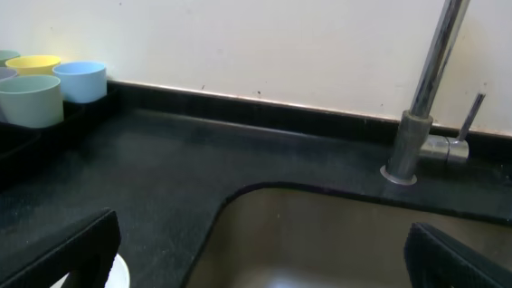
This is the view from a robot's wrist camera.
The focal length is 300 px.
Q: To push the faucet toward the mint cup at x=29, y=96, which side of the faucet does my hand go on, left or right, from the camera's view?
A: Right.
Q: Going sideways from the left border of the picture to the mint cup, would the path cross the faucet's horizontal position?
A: No.
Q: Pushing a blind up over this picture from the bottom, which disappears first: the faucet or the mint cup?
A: The faucet.
